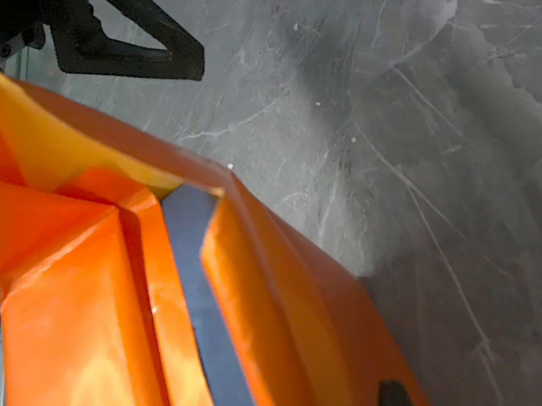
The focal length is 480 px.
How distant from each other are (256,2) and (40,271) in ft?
0.910

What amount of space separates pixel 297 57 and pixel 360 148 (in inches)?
3.59

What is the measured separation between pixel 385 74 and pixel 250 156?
4.10 inches

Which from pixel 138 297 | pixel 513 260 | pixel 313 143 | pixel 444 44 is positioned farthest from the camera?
pixel 313 143

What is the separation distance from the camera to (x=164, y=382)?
0.418 ft

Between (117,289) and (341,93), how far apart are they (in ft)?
0.630

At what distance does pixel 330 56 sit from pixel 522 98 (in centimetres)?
12.9

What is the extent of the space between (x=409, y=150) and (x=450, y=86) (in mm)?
40

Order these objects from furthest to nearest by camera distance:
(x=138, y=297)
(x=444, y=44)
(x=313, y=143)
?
(x=313, y=143), (x=444, y=44), (x=138, y=297)

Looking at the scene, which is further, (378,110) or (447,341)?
(378,110)

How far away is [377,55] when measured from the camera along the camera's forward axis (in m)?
0.281

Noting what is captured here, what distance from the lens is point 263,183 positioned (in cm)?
30.8

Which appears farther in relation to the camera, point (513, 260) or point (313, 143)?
point (313, 143)

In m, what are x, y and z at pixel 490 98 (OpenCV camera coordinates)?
(0.114, -0.051, 0.228)

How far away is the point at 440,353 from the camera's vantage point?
212 millimetres

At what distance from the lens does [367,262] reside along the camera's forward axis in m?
0.247

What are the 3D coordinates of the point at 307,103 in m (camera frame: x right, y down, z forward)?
(0.026, -0.062, 0.305)

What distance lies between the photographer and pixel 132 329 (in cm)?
13.6

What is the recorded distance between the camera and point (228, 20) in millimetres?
386

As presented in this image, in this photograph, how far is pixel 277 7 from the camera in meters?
0.353

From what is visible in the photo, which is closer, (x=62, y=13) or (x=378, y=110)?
(x=62, y=13)

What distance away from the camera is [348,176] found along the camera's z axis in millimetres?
269

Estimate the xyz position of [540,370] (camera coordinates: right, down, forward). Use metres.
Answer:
(0.108, 0.062, 0.186)
